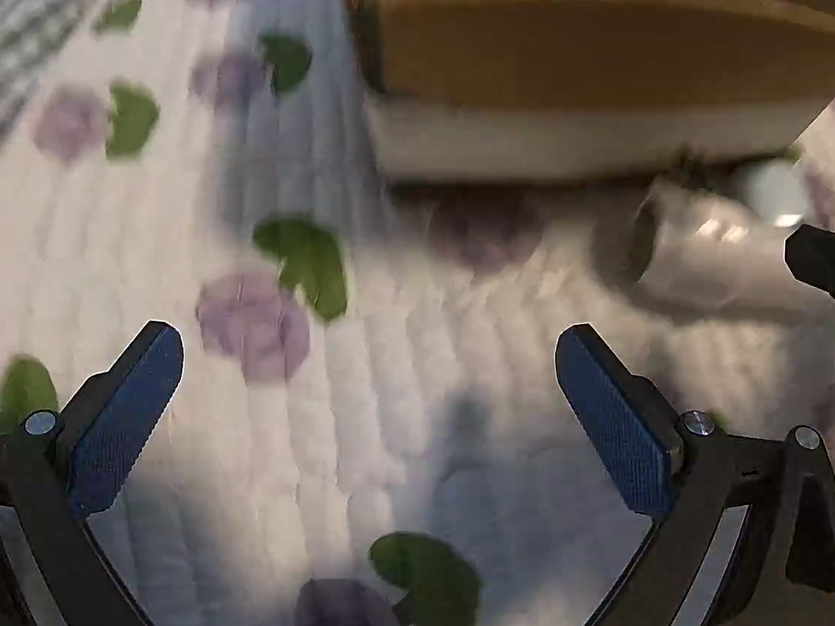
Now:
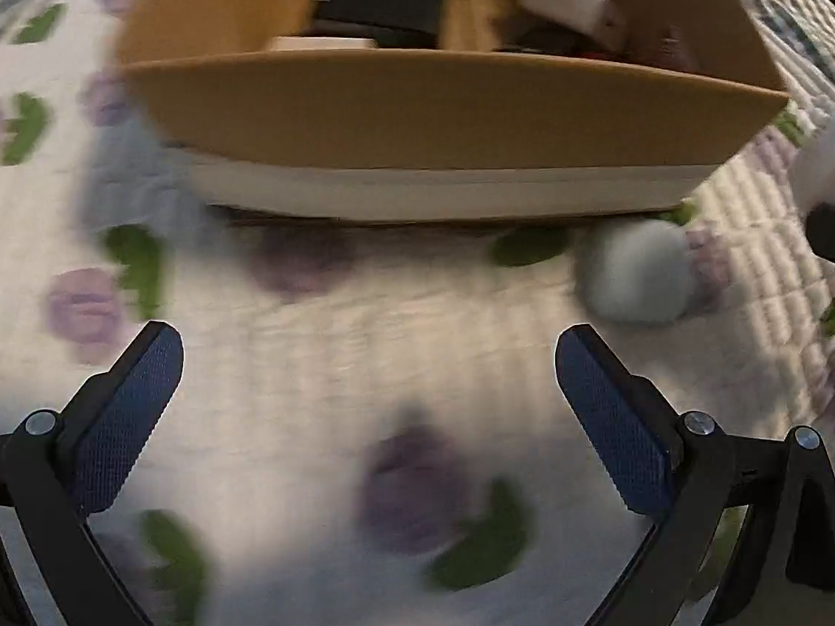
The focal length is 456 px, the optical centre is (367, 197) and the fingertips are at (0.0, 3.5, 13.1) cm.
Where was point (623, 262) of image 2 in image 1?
[754, 214]
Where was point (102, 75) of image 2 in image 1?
[206, 61]
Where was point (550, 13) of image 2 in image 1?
out of view
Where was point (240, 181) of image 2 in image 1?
[443, 138]
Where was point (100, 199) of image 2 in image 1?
[241, 190]
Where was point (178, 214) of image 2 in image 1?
[341, 196]
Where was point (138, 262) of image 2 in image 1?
[301, 255]
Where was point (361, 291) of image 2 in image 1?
[550, 259]
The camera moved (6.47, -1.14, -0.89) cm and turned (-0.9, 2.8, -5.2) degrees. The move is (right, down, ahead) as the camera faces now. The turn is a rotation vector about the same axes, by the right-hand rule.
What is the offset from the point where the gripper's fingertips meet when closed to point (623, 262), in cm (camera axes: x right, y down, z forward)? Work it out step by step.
In image 1: (754, 214)
Lens distortion: too large to triangulate
Depth ≈ 17.0 cm
Right of the camera ≈ 10.9 cm
Down from the camera ≈ 2.7 cm
From the fingertips = (right, down, depth) − fingertips = (10.9, 2.7, 17.0) − (0.0, 3.5, 13.1) = (10.9, -0.8, 3.9) cm
Would closing now pinch that exact spot? no
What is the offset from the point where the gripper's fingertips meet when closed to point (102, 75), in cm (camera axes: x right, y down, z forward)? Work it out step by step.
In image 1: (206, 61)
Lens distortion: too large to triangulate
Depth ≈ 21.7 cm
Right of the camera ≈ -14.8 cm
Down from the camera ≈ -6.8 cm
From the fingertips = (right, down, depth) − fingertips = (-14.8, -6.8, 21.7) − (0.0, 3.5, 13.1) = (-14.8, -10.3, 8.6) cm
Would closing now pinch that exact spot? no
